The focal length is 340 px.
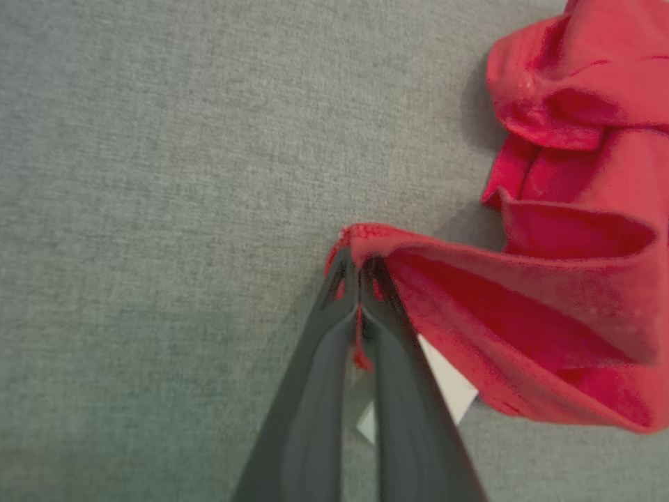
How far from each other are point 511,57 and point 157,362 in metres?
0.161

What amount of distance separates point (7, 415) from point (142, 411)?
0.111ft

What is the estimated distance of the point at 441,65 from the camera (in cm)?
14.0

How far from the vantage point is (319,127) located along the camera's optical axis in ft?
0.395

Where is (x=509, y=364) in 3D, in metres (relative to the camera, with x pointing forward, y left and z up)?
(0.098, -0.051, -0.033)

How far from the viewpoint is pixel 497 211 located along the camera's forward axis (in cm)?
13.4

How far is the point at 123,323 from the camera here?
97mm

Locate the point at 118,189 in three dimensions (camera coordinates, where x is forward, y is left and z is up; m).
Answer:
(0.101, 0.064, 0.018)

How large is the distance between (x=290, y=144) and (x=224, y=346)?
0.069 meters

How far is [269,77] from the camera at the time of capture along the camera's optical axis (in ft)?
0.390

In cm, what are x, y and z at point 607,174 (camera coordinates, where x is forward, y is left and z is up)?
(10.7, -9.2, 2.6)

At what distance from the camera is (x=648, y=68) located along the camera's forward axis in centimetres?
10.7

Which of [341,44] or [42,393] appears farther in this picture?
[341,44]

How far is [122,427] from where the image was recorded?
0.310 feet

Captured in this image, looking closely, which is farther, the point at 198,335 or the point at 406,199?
the point at 406,199

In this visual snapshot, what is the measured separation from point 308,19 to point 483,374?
0.466 ft

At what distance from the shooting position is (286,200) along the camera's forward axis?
0.113 m

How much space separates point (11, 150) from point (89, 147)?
0.021 meters

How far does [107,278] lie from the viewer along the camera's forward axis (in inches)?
3.84

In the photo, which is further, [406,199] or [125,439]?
[406,199]
